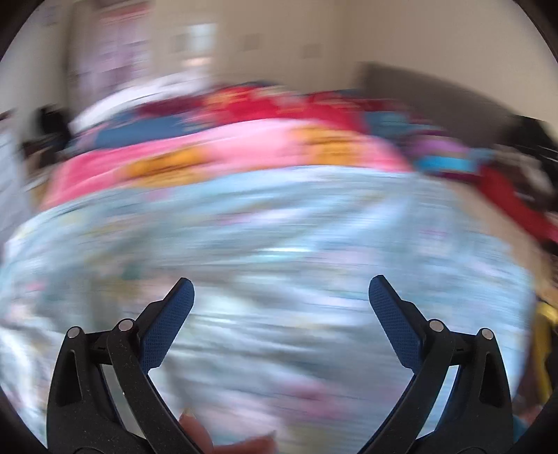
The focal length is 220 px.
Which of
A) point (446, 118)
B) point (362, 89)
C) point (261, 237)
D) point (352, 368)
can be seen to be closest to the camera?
point (352, 368)

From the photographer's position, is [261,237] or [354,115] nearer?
[261,237]

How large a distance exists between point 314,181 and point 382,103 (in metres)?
1.134

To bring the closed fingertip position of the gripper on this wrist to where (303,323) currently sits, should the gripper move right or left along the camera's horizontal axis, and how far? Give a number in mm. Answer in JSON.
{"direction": "right", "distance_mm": 26}

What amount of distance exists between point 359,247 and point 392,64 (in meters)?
2.359

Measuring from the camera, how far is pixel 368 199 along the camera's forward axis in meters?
0.407

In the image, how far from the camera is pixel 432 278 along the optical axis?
0.842ft

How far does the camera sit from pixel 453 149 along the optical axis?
613 mm

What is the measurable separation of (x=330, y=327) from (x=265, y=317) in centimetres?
6.8

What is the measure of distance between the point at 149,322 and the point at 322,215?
31.0 cm

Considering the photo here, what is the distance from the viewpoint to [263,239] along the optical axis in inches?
11.21

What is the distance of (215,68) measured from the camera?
1.875 m

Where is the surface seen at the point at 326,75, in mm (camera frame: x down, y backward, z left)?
(-2038, -2416, -660)

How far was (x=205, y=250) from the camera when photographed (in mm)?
259

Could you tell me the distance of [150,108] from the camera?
697 mm

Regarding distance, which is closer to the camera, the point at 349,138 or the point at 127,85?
the point at 349,138

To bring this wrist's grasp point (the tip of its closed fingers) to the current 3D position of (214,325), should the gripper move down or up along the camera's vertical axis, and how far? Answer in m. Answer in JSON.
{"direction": "down", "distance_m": 0.064}

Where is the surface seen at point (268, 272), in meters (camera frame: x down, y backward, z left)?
(0.058, -0.242, 0.012)

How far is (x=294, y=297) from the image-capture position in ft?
0.720

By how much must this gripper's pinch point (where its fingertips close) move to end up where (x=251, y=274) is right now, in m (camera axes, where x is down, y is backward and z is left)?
(0.024, -0.108, 0.030)

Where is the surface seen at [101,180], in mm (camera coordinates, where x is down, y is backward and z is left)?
(-95, -354, 398)

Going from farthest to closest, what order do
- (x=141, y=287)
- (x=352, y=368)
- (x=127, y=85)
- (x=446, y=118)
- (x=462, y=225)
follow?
1. (x=446, y=118)
2. (x=127, y=85)
3. (x=462, y=225)
4. (x=141, y=287)
5. (x=352, y=368)

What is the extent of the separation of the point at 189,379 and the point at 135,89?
108.3cm

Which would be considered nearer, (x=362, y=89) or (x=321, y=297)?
(x=321, y=297)

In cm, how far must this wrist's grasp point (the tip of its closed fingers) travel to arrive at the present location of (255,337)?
9.2

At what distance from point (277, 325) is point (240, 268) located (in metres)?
0.081

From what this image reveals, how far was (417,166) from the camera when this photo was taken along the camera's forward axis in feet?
2.134
